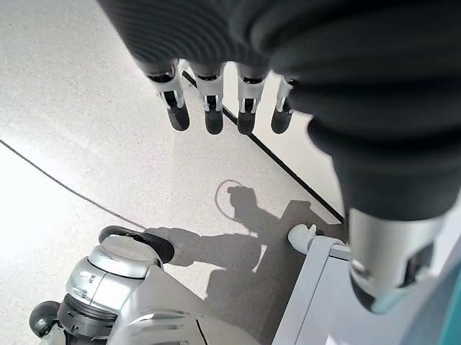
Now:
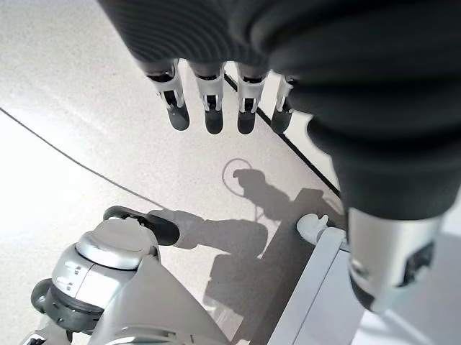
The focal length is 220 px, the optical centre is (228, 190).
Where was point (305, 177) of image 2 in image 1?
[292, 190]
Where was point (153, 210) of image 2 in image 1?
[148, 228]
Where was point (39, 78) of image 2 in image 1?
[37, 108]
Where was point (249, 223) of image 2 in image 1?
[242, 237]
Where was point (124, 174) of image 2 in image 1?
[120, 194]
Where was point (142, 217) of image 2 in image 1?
[138, 235]
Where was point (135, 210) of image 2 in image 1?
[130, 229]
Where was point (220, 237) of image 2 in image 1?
[214, 252]
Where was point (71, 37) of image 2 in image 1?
[68, 69]
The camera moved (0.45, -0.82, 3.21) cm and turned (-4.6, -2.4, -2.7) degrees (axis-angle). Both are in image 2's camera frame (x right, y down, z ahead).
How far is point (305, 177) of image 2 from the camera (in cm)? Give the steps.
Match in image 1: (292, 190)
Lens distortion: small
Corrected for the turn = (292, 190) rotated by (4.6, 2.4, 2.7) degrees = (303, 175)
Parallax in x = 303 − 305 = -2 px, too small to triangulate
Estimated depth ≈ 85.0 cm
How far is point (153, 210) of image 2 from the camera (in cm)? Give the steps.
Match in image 1: (148, 228)
Lens distortion: small
Corrected for the turn = (148, 228) rotated by (4.6, 2.4, 2.7) degrees = (158, 206)
Parallax in x = 158 − 153 = 5 px, too small to triangulate
Estimated depth ≈ 62.3 cm
